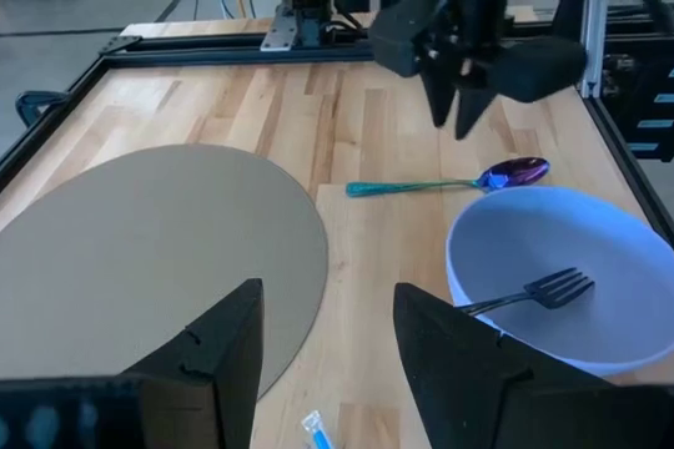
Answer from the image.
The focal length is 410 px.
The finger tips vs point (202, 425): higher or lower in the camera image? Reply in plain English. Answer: In the camera image, the finger tips appear higher than point (202, 425).
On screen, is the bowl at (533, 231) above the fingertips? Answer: Yes.
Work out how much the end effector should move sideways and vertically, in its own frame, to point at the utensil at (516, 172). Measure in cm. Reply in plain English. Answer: The in-plane displacement from the gripper axis to the utensil at (516, 172) amounts to 20.9 cm to the right and 3.0 cm down.
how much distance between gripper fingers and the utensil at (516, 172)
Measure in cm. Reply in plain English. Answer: The fingertips are 36.9 cm from the utensil at (516, 172).
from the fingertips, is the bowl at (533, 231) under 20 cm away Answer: No
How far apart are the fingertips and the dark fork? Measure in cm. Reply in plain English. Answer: I'd put it at 29.0 cm.
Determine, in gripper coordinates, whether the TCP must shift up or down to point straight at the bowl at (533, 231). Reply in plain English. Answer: In the tool frame, pointing straight at the bowl at (533, 231) requires the gripper to move down.
